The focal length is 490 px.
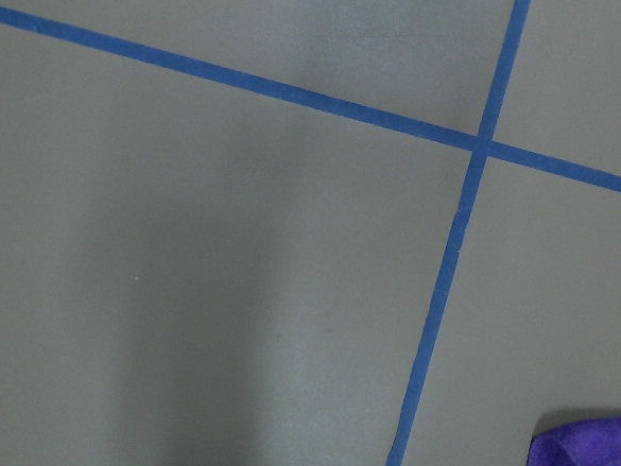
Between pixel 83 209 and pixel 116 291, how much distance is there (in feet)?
0.183

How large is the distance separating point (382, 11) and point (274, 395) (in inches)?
10.03

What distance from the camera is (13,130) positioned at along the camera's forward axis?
0.308m

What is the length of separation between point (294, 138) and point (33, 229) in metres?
0.175

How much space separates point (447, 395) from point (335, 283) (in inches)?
4.07

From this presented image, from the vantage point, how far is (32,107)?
30.8cm

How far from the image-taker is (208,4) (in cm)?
30.6

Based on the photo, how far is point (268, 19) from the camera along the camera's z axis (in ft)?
1.006

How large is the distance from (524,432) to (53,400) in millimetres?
306

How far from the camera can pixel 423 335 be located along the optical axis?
0.319 meters

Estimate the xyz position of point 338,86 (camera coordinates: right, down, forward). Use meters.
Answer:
(0.017, -0.093, 0.309)

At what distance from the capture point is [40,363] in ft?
1.039

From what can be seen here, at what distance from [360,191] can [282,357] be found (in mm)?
118

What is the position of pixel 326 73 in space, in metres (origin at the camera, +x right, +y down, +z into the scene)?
(0.010, -0.101, 0.309)

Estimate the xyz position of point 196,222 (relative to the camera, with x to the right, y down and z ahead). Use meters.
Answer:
(-0.072, -0.007, 0.313)

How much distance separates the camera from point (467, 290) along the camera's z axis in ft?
1.041

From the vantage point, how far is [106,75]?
0.307 metres

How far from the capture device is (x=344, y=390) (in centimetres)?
32.0
